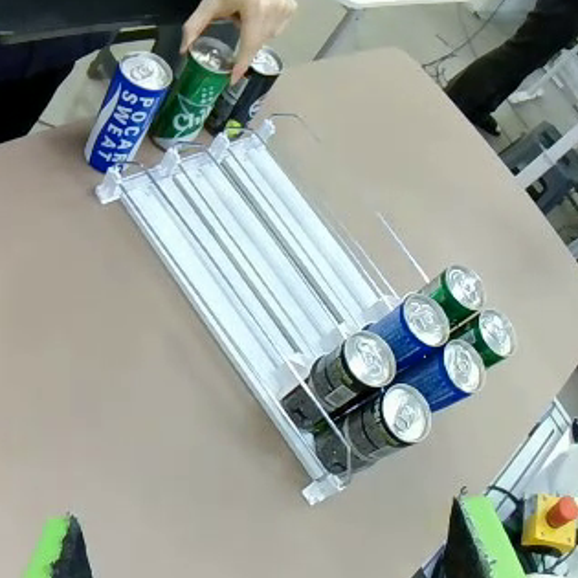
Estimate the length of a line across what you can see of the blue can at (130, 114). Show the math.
Actual size ≈ 5.0 cm
Edge pixels: (103, 101), (149, 124)
Size in pixels = √((149 − 103)² + (124 − 101)²) = 51 px
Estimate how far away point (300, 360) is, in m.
0.665
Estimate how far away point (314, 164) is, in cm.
81.9
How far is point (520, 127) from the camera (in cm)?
282.9
